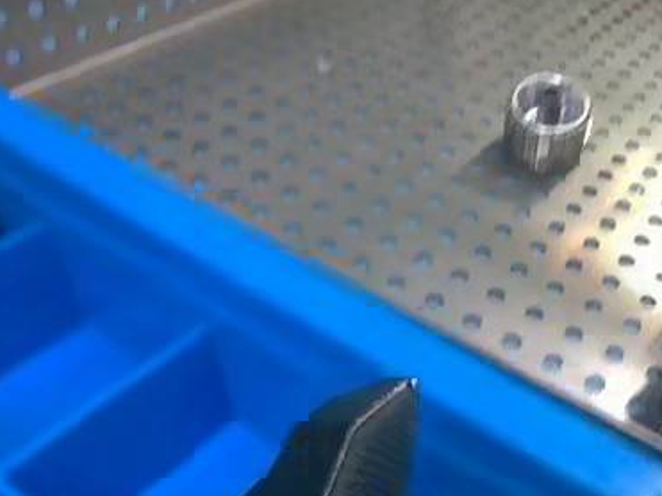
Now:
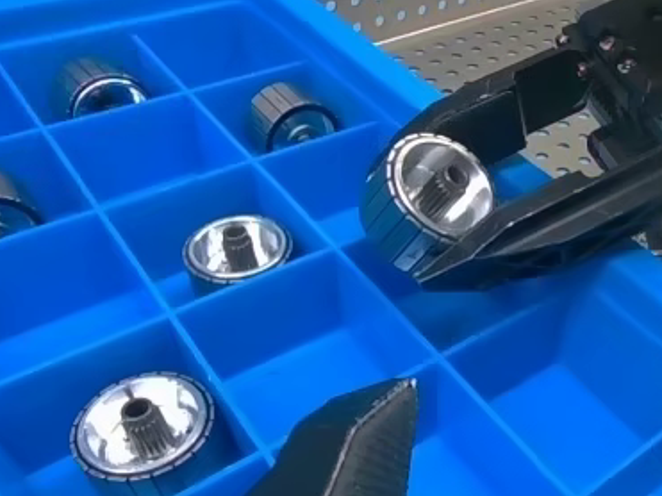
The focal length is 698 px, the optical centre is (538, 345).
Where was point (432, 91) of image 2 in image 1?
[122, 167]
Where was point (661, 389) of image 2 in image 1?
out of view
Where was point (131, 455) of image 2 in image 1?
out of view
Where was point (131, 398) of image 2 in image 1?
out of view
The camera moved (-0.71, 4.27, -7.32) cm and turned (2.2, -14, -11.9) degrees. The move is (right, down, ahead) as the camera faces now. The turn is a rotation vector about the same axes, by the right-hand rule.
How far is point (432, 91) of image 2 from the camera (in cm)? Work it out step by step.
Match in image 1: (122, 167)
Lens distortion: too large to triangulate
Estimated depth ≈ 25.2 cm
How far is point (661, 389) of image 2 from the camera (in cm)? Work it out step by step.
Match in image 1: out of view, so can't triangulate
Estimated depth ≈ 20.2 cm
